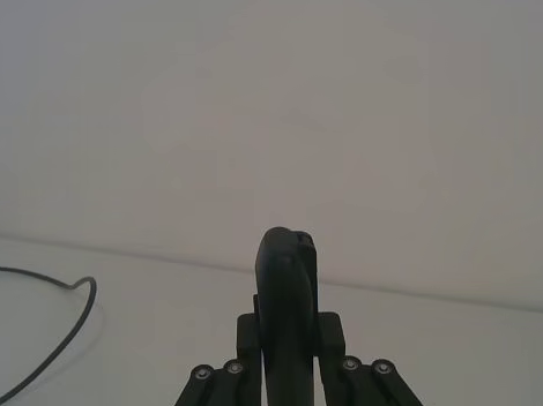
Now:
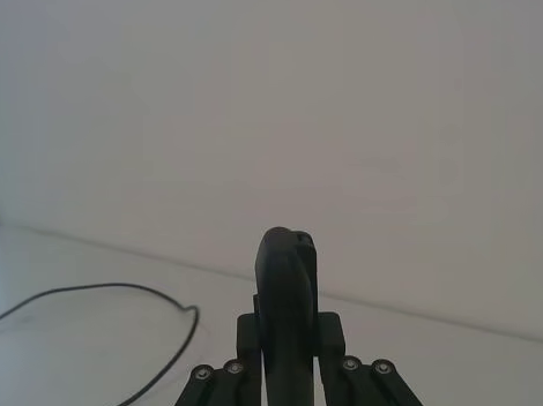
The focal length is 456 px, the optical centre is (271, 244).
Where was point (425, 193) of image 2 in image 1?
[342, 151]
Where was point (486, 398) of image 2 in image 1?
[417, 353]
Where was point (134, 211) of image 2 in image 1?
out of view
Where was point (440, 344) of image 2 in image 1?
[361, 306]
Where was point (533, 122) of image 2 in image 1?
[449, 78]
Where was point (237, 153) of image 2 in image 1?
[129, 107]
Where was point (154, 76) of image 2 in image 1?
[19, 6]
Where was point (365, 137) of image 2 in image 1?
[280, 90]
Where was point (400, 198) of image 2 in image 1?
[315, 157]
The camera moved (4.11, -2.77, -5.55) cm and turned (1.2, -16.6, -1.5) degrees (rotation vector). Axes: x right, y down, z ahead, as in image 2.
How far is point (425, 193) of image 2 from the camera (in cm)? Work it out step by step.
Match in image 1: (342, 151)
Lens distortion: small
Corrected for the turn = (342, 151) rotated by (-1.2, 16.6, 1.5) degrees = (490, 157)
Parallax in x = 490 - 425 = 65 px
Pixels from centre = 490 - 271 = 219 px
Depth = (focal length * move right - pixels from centre * move ahead) / parallax = (456 * 4.11 - 219 * (-5.55)) / 65 = (1874.16 - (-1215.45)) / 65 = 3089.61 / 65 = 47.5 cm
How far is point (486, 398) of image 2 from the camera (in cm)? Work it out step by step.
Match in image 1: (417, 353)
Lens distortion: small
Corrected for the turn = (417, 353) rotated by (-1.2, 16.6, 1.5) degrees = (580, 387)
Parallax in x = 580 - 486 = 94 px
Pixels from centre = 580 - 271 = 309 px
Depth = (focal length * move right - pixels from centre * move ahead) / parallax = (456 * 4.11 - 309 * (-5.55)) / 94 = (1874.16 - (-1714.95)) / 94 = 3589.11 / 94 = 38.2 cm
